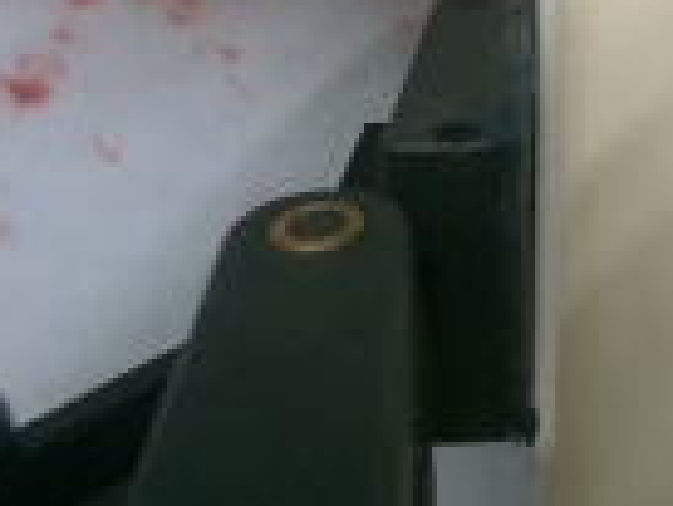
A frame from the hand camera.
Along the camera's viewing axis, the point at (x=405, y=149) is 0.07 m out.
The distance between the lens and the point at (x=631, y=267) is 0.09 m.
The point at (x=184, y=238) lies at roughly 0.12 m from the camera.
